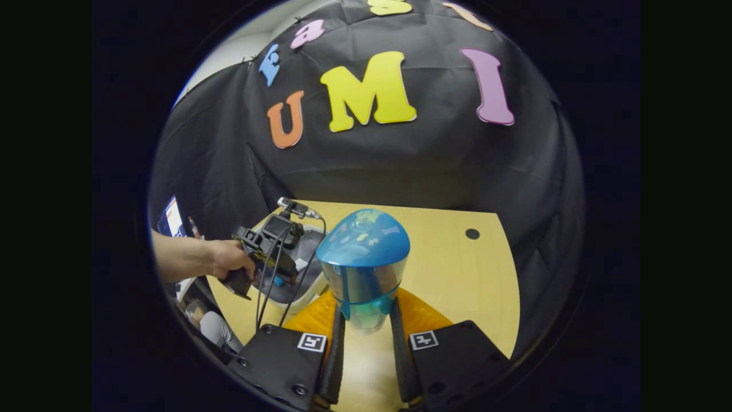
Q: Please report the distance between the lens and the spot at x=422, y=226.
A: Roughly 65.0 cm.
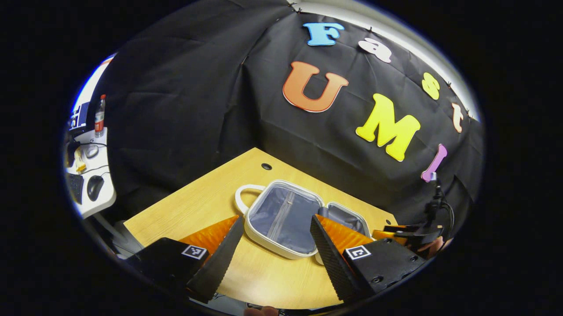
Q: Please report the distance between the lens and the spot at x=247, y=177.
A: Roughly 48.8 cm.
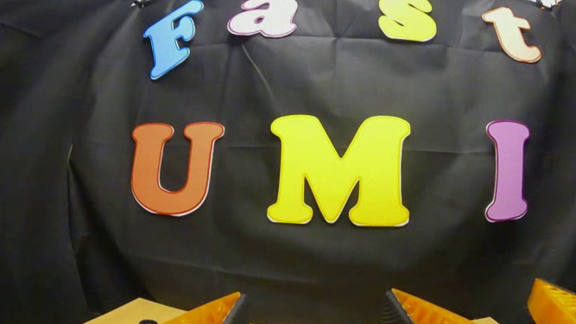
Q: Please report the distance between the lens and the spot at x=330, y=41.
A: Roughly 67.1 cm.
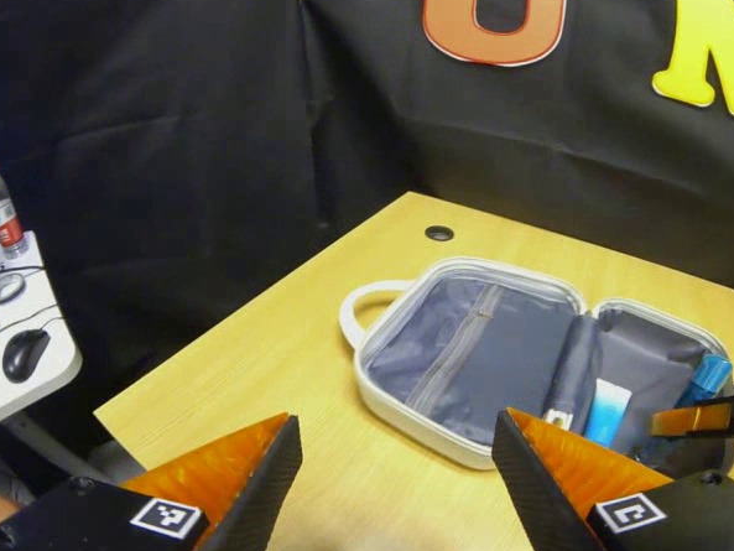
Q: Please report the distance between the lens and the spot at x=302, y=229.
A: Roughly 94.6 cm.
